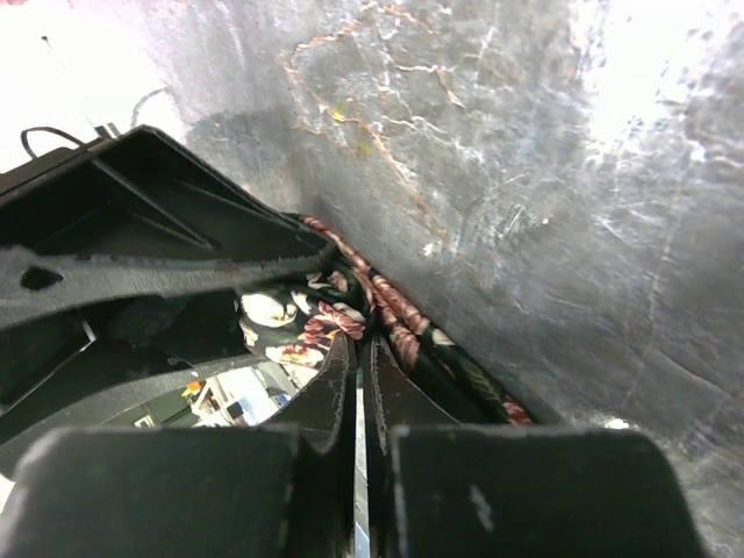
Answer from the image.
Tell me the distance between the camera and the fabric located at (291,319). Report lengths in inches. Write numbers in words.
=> Six inches.
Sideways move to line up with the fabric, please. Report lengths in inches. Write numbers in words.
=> Left: one inch.
